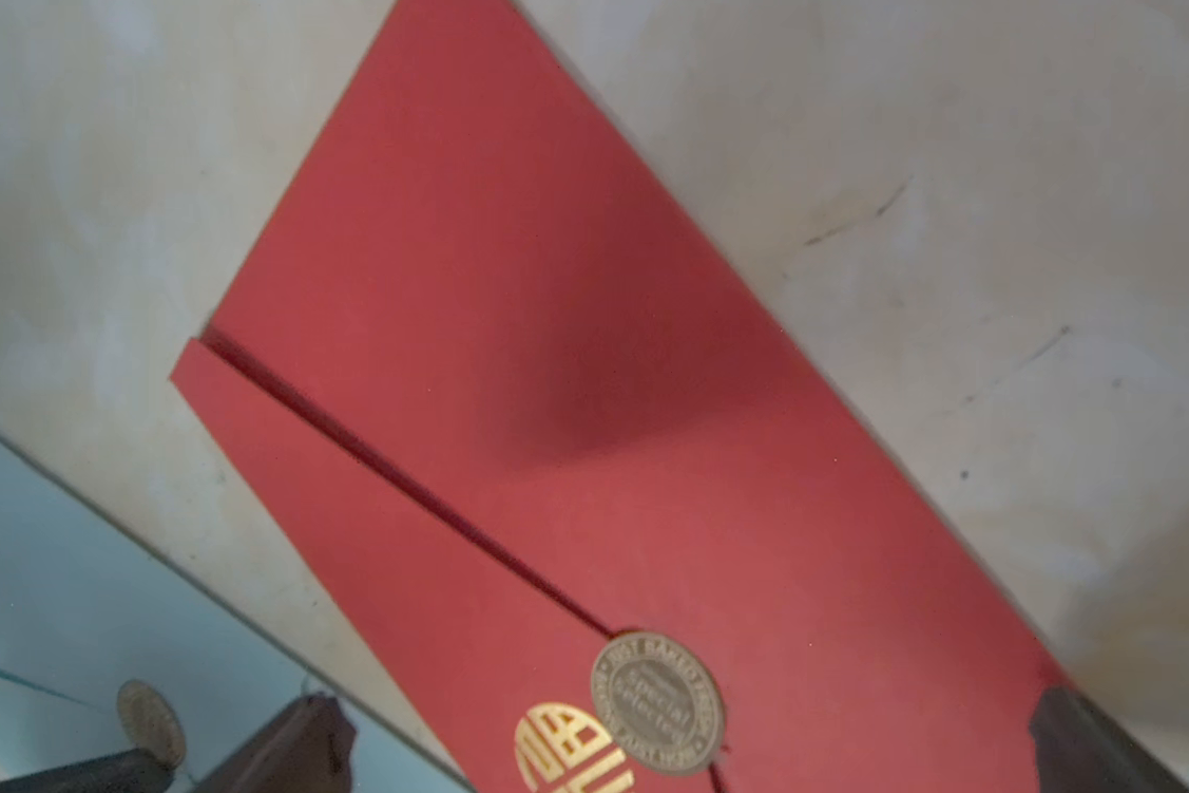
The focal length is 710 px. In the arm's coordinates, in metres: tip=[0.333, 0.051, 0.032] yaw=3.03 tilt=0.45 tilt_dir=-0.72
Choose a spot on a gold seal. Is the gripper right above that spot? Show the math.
Gold seal: pixel (659, 709)
Where the gripper would land: (745, 616)
Offset right in the picture ≈ -0.016 m
Offset up in the picture ≈ -0.022 m
Picture right, in the arm's axes = (cos(yaw), sin(yaw)) = (cos(3.03), sin(3.03)) = (-0.994, 0.111)
Picture up, in the arm's axes = (-sin(yaw), cos(yaw)) = (-0.111, -0.994)
Move = offset right × picture right + offset up × picture up = -0.016 × (-0.994, 0.111) + (-0.022) × (-0.111, -0.994) = (0.018, 0.020) m
New position = tip + move = (0.333, 0.051) + (0.018, 0.020) = (0.351, 0.071) m
Distance to move = √(0.018² + 0.020²) = 0.027 m
Lined up (within 0.02 m)? 0.027 ≥ 0.02, so no
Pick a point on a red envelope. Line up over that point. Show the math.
Red envelope: pixel (548, 449)
Where the gripper would land: (745, 616)
Offset right in the picture ≈ -0.036 m
Offset up in the picture ≈ 0.021 m
Picture right, in the arm's axes = (cos(yaw), sin(yaw)) = (cos(3.03), sin(3.03)) = (-0.994, 0.111)
Picture up, in the arm's axes = (-sin(yaw), cos(yaw)) = (-0.111, -0.994)
Move = offset right × picture right + offset up × picture up = -0.036 × (-0.994, 0.111) + 0.021 × (-0.111, -0.994) = (0.033, -0.025) m
New position = tip + move = (0.333, 0.051) + (0.033, -0.025) = (0.366, 0.026) m
Distance to move = √(0.033² + (-0.025)²) = 0.041 m
Already lined up (within 0.02 m)? 0.041 ≥ 0.02, so no
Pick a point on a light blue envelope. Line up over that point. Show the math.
Light blue envelope: pixel (48, 612)
Where the gripper would land: (745, 616)
Offset right in the picture ≈ -0.196 m
Offset up in the picture ≈ -0.048 m
Picture right, in the arm's axes = (cos(yaw), sin(yaw)) = (cos(3.03), sin(3.03)) = (-0.994, 0.111)
Picture up, in the arm's axes = (-sin(yaw), cos(yaw)) = (-0.111, -0.994)
Move = offset right × picture right + offset up × picture up = -0.196 × (-0.994, 0.111) + (-0.048) × (-0.111, -0.994) = (0.200, 0.026) m
New position = tip + move = (0.333, 0.051) + (0.200, 0.026) = (0.533, 0.077) m
Distance to move = √(0.200² + 0.026²) = 0.202 m
Already lined up (within 0.02 m)? 0.202 ≥ 0.02, so no
